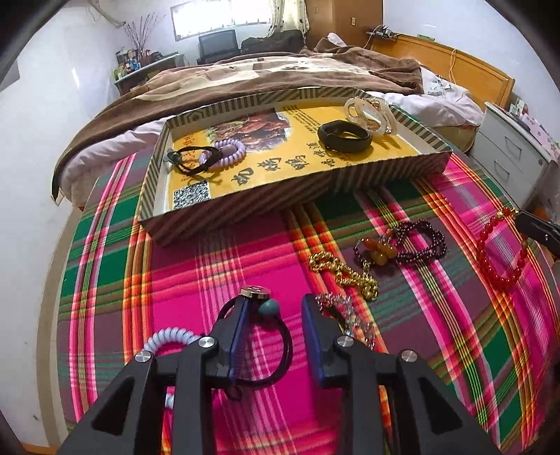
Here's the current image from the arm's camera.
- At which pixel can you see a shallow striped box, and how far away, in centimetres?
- (280, 196), 16cm
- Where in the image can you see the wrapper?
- This photo doesn't show any wrapper.
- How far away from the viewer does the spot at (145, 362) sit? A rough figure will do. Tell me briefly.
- Looks like 6cm.
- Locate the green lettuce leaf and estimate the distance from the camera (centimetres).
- I don't see the green lettuce leaf anywhere in the frame.
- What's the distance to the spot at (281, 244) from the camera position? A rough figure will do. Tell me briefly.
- Depth: 16cm.
